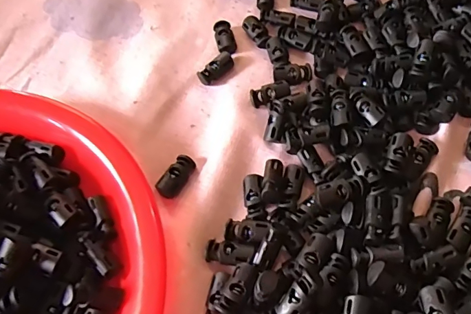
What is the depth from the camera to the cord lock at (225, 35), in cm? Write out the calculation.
Edges: (222, 20), (231, 54)
Physical span across the line of sight ≈ 2.7 cm
Span in pixels = √((231 - 222)² + (54 - 20)²) = 35 px
Focal length ≈ 430 px
Distance from the camera = focal length × physical span / span in pixels = 430 × 2.7 / 35 = 33.2 cm
